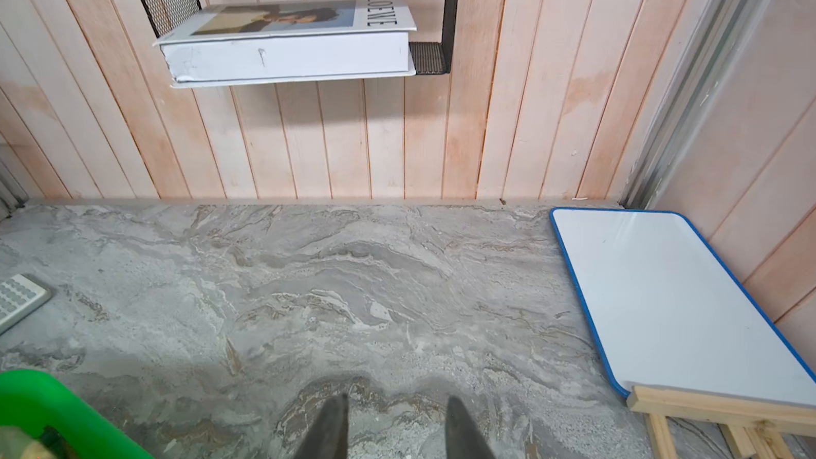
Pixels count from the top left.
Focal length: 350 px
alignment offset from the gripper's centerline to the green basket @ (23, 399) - 32 cm to the left / 18 cm down
